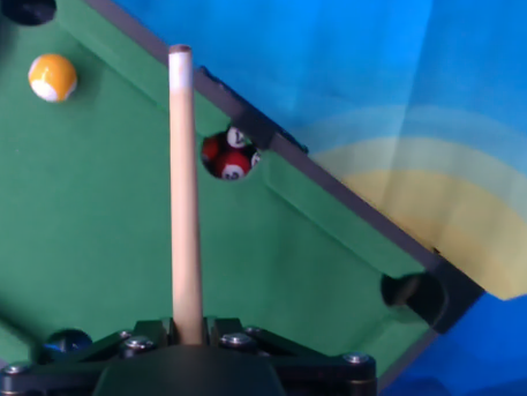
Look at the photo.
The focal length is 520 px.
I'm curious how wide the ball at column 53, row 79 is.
25 mm
